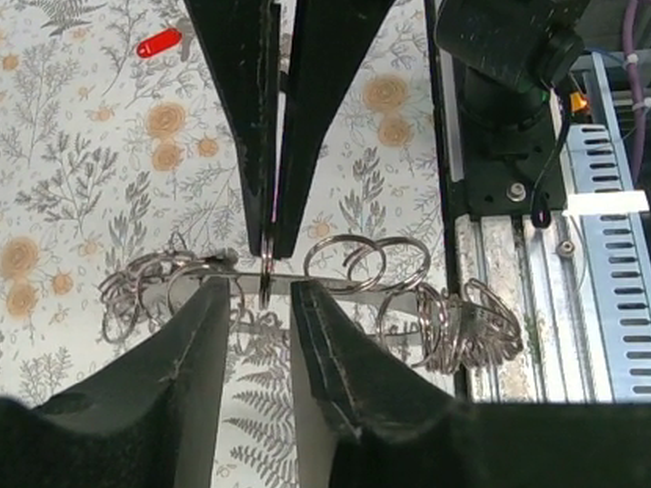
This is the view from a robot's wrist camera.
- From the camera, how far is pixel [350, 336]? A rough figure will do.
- 4in
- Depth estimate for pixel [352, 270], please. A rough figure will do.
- 19in
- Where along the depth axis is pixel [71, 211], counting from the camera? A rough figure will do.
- 21in
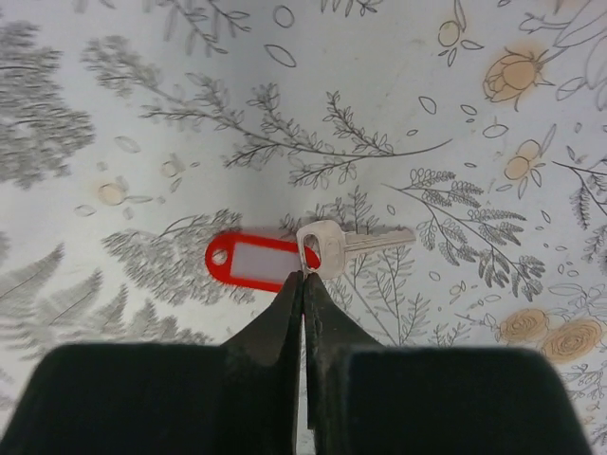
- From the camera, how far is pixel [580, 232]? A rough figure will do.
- 7in
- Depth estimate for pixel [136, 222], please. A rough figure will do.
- 6in
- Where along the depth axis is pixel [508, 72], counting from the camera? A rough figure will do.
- 5in
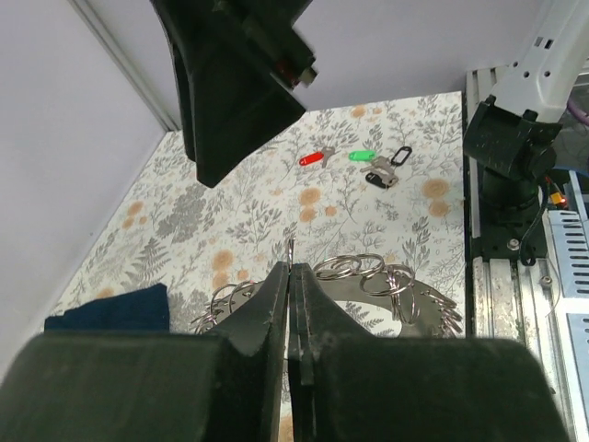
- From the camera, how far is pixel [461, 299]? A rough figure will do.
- 17in
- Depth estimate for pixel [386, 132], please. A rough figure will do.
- 26in
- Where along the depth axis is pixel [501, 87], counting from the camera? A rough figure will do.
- 15in
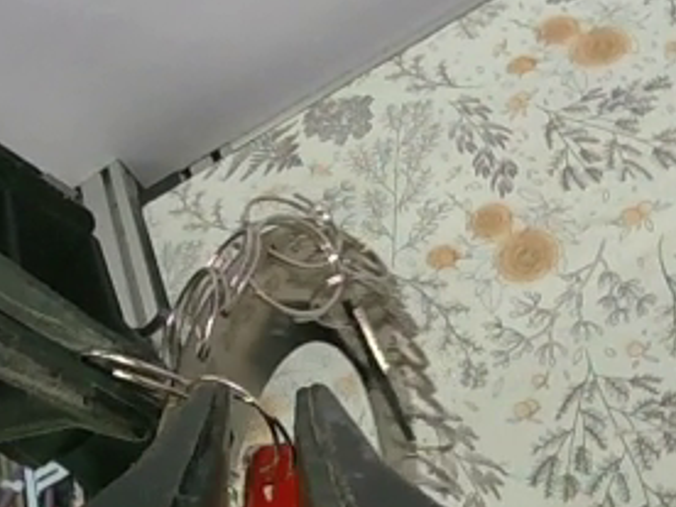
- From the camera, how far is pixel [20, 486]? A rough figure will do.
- 26in
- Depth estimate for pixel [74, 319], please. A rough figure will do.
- 6in
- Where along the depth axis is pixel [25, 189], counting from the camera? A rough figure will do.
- 9in
